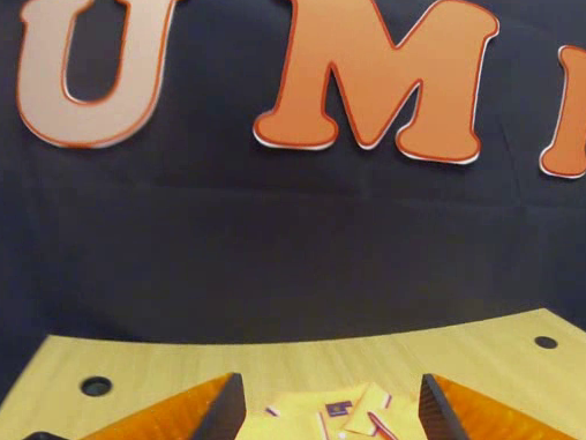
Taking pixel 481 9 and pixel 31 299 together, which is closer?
pixel 481 9

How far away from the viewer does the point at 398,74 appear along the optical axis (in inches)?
19.78

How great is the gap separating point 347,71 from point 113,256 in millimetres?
492

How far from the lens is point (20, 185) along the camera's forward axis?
19.58 inches

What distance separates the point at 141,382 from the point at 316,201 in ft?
1.42

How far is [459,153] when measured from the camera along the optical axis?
1.827 ft

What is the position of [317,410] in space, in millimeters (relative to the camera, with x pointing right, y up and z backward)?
(28, -302, -452)

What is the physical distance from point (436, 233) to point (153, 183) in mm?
478

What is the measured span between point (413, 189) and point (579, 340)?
55.4cm

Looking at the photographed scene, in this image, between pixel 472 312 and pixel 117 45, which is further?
pixel 472 312

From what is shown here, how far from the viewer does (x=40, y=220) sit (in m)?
0.52

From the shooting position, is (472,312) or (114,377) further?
(472,312)

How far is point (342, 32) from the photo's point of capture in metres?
0.47

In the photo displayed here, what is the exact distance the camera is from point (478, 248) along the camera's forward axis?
0.63m

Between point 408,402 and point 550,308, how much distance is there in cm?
55.2

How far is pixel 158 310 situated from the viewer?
597 millimetres

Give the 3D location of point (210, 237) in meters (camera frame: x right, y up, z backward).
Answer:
(-0.130, -0.030, -0.566)

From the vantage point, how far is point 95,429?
37.7cm

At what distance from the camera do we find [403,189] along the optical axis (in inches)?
22.62

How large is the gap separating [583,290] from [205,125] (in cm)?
98.3

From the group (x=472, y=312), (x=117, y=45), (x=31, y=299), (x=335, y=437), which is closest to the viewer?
(x=335, y=437)

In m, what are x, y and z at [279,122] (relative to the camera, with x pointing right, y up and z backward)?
(-0.021, 0.157, -0.511)

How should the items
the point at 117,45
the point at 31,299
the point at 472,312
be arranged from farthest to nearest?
1. the point at 472,312
2. the point at 31,299
3. the point at 117,45
